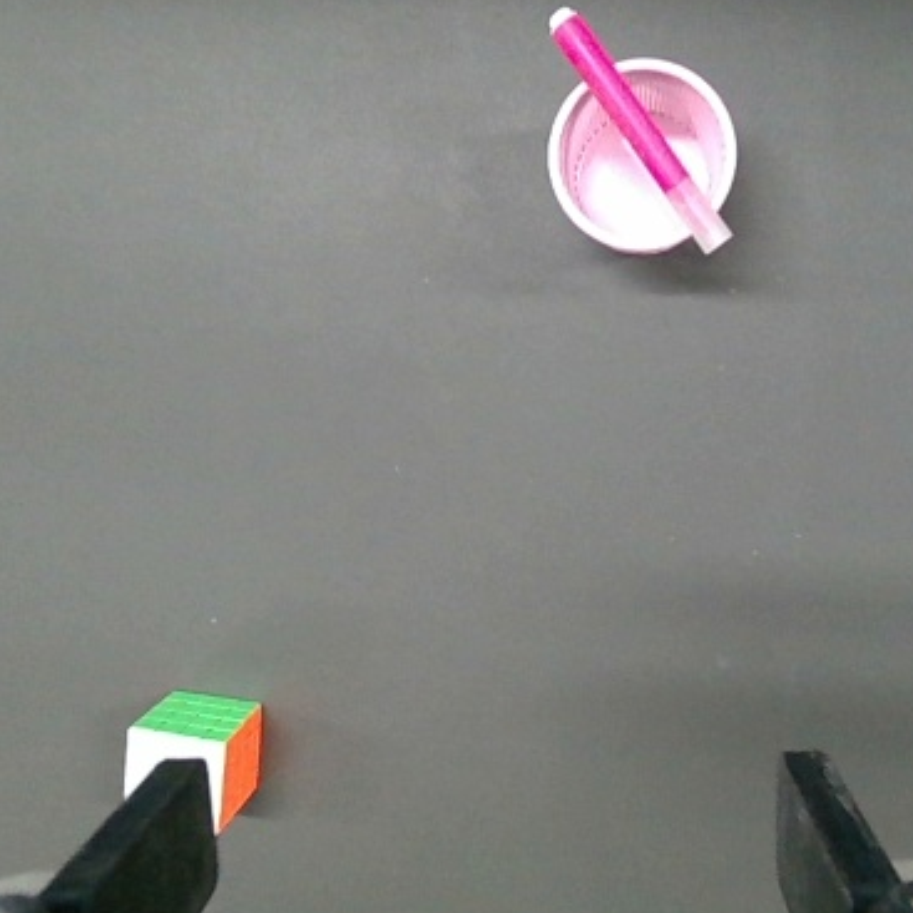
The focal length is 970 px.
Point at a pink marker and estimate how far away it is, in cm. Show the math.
Position in the image: (583, 46)
Endpoints: (557, 12), (721, 243)
Size in the image = √((721 − 557)² + (243 − 12)²) = 283 px
True size ≈ 12.9 cm
Distance from the camera = focal length × true size / size in the image = 970 × 12.9 / 283 = 44.2 cm
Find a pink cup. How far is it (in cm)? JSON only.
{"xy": [605, 187], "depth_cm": 54.9}
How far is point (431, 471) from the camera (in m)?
0.587
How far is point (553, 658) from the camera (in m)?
0.596
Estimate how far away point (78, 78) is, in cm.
57.2
